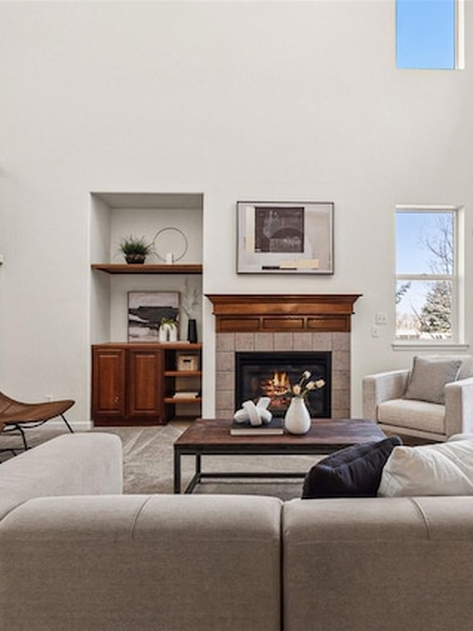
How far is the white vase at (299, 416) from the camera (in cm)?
294.9
